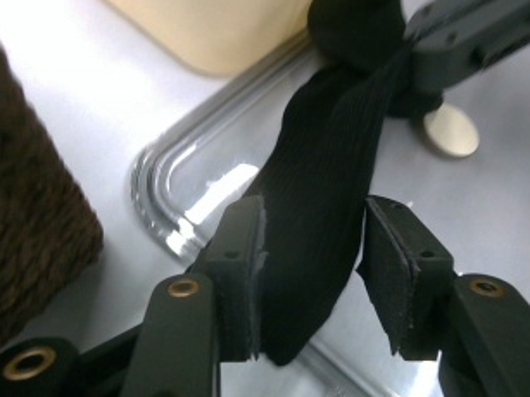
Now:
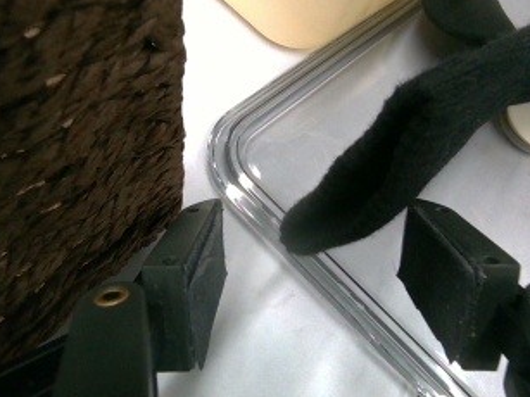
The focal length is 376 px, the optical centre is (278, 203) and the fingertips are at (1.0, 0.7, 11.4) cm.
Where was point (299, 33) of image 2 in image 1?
[218, 60]
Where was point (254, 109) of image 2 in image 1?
[176, 140]
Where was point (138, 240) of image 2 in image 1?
[60, 279]
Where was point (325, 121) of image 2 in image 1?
[248, 149]
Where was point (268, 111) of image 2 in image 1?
[190, 140]
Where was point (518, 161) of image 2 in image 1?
[438, 167]
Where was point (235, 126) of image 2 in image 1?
[158, 156]
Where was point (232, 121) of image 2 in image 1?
[154, 152]
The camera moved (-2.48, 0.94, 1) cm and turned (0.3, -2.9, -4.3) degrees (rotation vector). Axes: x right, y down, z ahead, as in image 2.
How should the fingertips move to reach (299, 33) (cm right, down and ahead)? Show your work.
Match in image 1: (218, 60)
Lens distortion: small
Without the rotation = (218, 60) rotated by (-0.3, 2.9, 4.3) degrees = (248, 60)
Parallax in x = 248 - 299 = -51 px
Pixels from centre = 248 - 278 = -30 px
Depth = (focal length * move right - pixels from centre * move ahead) / parallax = (376 * (-2.48) - (-30) * 1) / (-51) = (-932.48 - (-30)) / (-51) = -902.48 / (-51) = 17.7 cm
Right of the camera = (x - centre x) * depth / focal length = (299 - 278) * 17.7 / 376 = 1.0 cm
Down from the camera = (y - centre y) * depth / focal length = (33 - 203) * 17.7 / 376 = -8.0 cm
From the fingertips = (right, down, depth) - fingertips = (1.0, -8.0, 17.7) - (1.0, 0.7, 11.4) = (0.0, -8.7, 6.3) cm
Would closing now pinch that exact spot? no
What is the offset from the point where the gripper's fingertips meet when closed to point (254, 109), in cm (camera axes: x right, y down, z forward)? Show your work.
Match in image 1: (176, 140)
Lens distortion: small
Without the rotation = (176, 140) rotated by (-0.3, 2.9, 4.3) degrees = (201, 136)
Parallax in x = 201 - 254 = -53 px
Pixels from centre = 201 - 278 = -77 px
Depth = (focal length * move right - pixels from centre * move ahead) / parallax = (376 * (-2.48) - (-77) * 1) / (-53) = (-932.48 - (-77)) / (-53) = -855.48 / (-53) = 16.1 cm
Right of the camera = (x - centre x) * depth / focal length = (254 - 278) * 16.1 / 376 = -1.0 cm
Down from the camera = (y - centre y) * depth / focal length = (109 - 203) * 16.1 / 376 = -4.0 cm
From the fingertips = (right, down, depth) - fingertips = (-1.0, -4.0, 16.1) - (1.0, 0.7, 11.4) = (-2.0, -4.7, 4.7) cm
Would closing now pinch that exact spot? no
